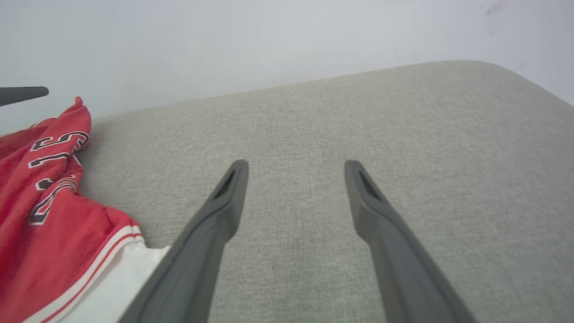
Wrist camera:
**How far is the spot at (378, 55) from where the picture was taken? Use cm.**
50.9 cm

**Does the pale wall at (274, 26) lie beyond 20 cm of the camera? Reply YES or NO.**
YES

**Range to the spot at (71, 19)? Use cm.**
44.8 cm

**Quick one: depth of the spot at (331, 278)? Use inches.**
6.1 in

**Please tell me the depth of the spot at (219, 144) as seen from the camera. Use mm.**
273 mm

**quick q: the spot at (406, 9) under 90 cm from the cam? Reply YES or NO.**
YES

